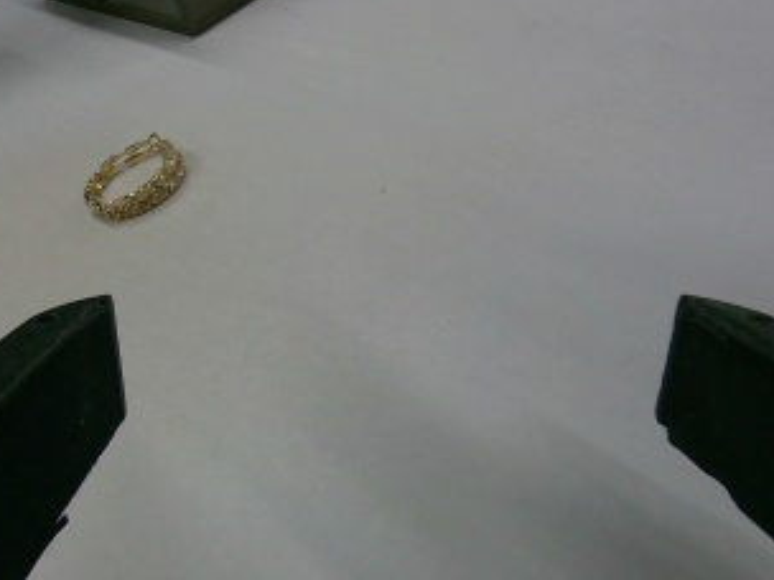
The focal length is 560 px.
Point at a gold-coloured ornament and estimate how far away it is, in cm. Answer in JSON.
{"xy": [131, 204], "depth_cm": 22.4}
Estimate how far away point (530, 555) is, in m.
0.112
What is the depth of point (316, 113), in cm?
24.4
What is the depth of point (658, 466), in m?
0.117
